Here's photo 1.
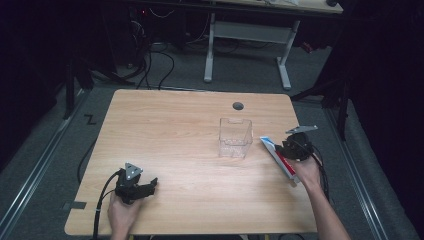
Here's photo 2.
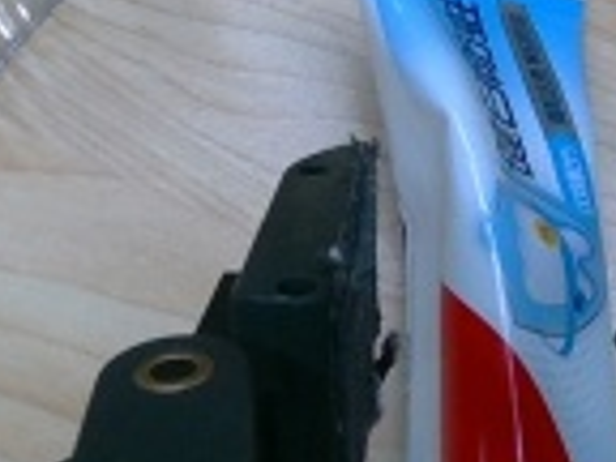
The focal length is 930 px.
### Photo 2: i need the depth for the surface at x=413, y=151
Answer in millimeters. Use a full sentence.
The camera is separated from the surface at x=413, y=151 by 148 millimetres.

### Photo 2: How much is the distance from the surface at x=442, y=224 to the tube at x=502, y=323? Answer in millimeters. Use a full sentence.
distance from the surface at x=442, y=224 to the tube at x=502, y=323 is roughly 19 millimetres

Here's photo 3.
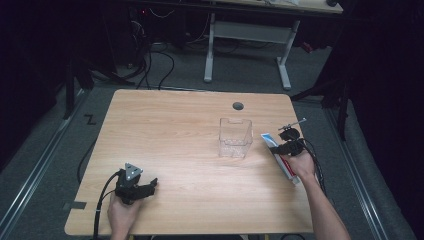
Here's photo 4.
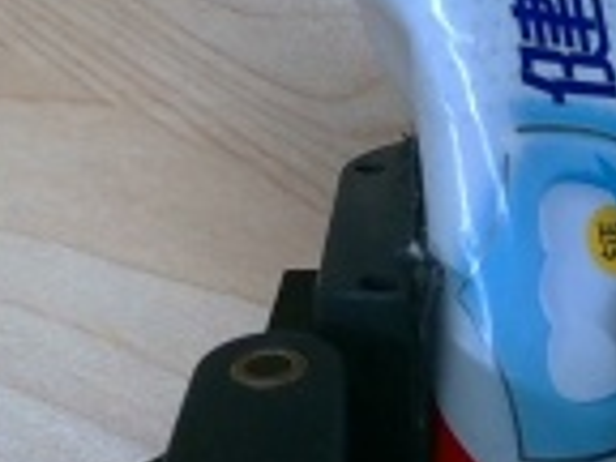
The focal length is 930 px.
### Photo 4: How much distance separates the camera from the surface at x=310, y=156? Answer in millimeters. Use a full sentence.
The camera's distance to the surface at x=310, y=156 comes out to 140 millimetres.

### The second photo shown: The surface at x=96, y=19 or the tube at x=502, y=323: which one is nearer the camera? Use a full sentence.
Between the tube at x=502, y=323 and the surface at x=96, y=19, the nearer to the camera turns out to be the tube at x=502, y=323.

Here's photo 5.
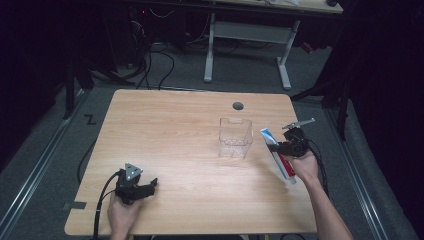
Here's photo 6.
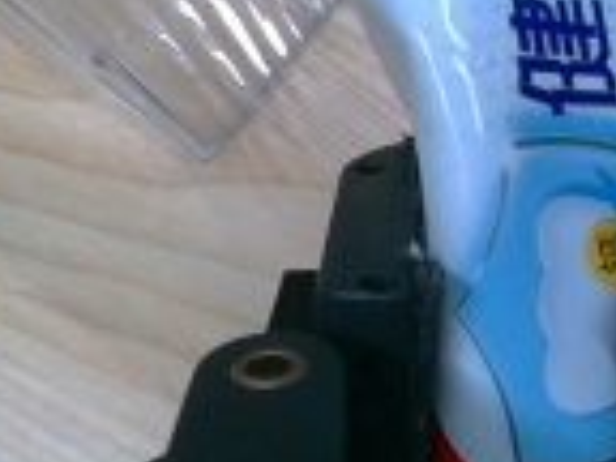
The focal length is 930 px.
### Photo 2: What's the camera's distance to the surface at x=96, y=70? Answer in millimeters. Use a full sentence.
The picture puts the surface at x=96, y=70 at a depth of 193 millimetres.

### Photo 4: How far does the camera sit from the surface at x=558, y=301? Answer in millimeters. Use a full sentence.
From where the picture was taken, the surface at x=558, y=301 is about 80 millimetres away.

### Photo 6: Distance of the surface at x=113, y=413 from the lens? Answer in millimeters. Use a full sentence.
From the lens, the surface at x=113, y=413 is about 191 millimetres away.

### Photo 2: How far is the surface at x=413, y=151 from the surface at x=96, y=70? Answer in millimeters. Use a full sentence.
The surface at x=96, y=70 lies at a distance from the surface at x=413, y=151 of about 77 millimetres.

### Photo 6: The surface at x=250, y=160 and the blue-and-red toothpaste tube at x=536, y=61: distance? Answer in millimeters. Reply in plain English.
Straight-line distance, the surface at x=250, y=160 to the blue-and-red toothpaste tube at x=536, y=61: 122 millimetres.

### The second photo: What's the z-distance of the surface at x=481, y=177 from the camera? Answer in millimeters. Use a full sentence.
Seen from the camera, the surface at x=481, y=177 lies at a depth of 137 millimetres.

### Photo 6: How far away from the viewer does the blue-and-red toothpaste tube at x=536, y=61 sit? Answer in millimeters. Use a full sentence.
The camera is separated from the blue-and-red toothpaste tube at x=536, y=61 by 81 millimetres.

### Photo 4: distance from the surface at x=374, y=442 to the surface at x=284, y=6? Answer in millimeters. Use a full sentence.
Measured point to point, the surface at x=374, y=442 and the surface at x=284, y=6 are 83 millimetres apart.

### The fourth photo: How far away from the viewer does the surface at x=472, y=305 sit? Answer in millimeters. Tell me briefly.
The surface at x=472, y=305 sits 81 millimetres from the camera.

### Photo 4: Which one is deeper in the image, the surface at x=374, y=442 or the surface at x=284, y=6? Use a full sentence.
Measured from the camera, the farther of the surface at x=284, y=6 and the surface at x=374, y=442 is the surface at x=284, y=6.

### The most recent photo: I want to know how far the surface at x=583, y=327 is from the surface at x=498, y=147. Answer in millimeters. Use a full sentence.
The distance separating the surface at x=583, y=327 and the surface at x=498, y=147 is roughly 18 millimetres.

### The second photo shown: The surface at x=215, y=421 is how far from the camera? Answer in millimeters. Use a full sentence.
The estimated depth of the surface at x=215, y=421 from the camera is 68 millimetres.

